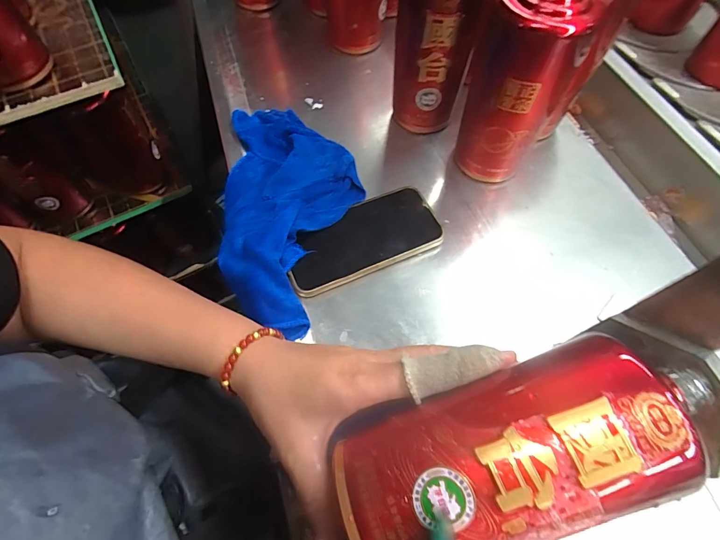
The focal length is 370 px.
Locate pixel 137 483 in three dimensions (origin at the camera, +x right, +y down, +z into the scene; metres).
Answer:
(-0.117, 0.112, 0.194)

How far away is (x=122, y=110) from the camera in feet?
1.607

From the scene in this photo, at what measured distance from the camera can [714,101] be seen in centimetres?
41.3

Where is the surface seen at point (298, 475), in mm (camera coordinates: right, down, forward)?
(-35, 117, 211)

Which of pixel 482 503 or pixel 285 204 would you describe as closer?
pixel 482 503

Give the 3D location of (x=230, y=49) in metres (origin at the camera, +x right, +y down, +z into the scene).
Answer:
(-0.182, -0.311, 0.523)

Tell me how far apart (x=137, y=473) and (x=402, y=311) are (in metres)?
0.228

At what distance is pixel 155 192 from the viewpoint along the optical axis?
59.9 centimetres

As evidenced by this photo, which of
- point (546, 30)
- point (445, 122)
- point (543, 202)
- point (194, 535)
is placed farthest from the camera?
point (445, 122)

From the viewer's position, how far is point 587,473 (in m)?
0.163

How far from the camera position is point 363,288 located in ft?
1.188

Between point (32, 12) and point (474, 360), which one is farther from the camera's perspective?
point (32, 12)

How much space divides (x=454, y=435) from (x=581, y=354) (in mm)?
85

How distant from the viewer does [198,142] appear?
91.3 centimetres

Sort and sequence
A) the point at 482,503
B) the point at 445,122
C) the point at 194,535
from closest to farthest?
the point at 482,503 → the point at 194,535 → the point at 445,122

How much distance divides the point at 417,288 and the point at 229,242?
0.610 ft

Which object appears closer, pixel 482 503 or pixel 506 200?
pixel 482 503

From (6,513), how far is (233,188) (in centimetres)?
31.5

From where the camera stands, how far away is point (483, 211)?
0.395m

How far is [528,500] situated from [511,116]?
0.300 meters

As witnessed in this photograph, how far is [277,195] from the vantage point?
394 millimetres

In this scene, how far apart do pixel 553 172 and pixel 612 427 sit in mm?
328

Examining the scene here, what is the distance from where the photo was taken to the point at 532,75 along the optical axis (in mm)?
302
